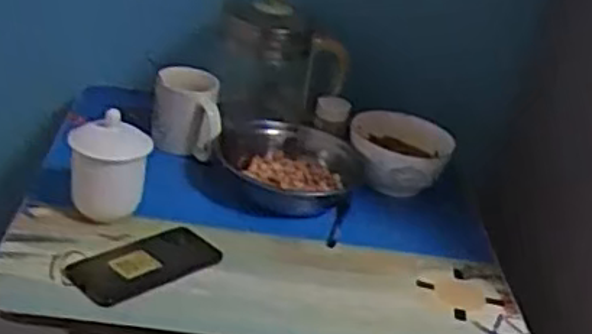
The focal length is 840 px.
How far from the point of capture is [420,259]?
1.005 meters

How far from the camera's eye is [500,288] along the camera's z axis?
0.983 metres

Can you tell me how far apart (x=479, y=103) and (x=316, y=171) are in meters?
0.234

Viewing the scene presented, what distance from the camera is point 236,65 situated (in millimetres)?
1161

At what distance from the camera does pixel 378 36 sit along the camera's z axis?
1.066m

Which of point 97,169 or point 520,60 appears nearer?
point 97,169

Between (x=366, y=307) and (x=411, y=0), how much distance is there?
1.176 feet

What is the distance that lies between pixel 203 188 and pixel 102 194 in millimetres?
165

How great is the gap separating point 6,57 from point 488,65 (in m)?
0.676

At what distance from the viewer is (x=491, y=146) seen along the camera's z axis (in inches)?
45.54

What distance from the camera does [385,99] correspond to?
1150mm

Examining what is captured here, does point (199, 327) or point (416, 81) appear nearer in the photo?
point (199, 327)

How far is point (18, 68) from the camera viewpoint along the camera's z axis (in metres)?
1.220

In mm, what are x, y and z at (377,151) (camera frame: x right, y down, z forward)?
(105, -21, 1088)

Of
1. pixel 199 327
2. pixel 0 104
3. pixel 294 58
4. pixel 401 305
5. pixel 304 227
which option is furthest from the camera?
pixel 0 104

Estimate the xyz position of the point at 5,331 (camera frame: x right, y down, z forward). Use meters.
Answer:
(-0.415, 0.236, 1.218)

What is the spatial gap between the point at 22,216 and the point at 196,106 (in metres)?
0.260

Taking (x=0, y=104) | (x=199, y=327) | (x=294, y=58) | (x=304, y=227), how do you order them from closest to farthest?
(x=199, y=327) → (x=304, y=227) → (x=294, y=58) → (x=0, y=104)

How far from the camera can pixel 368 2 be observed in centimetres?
100.7

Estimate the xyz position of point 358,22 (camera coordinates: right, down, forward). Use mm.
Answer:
(79, -183, 1057)

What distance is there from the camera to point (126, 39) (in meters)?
1.137

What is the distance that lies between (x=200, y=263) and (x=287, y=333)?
120 millimetres

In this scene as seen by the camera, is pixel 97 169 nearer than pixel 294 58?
Yes
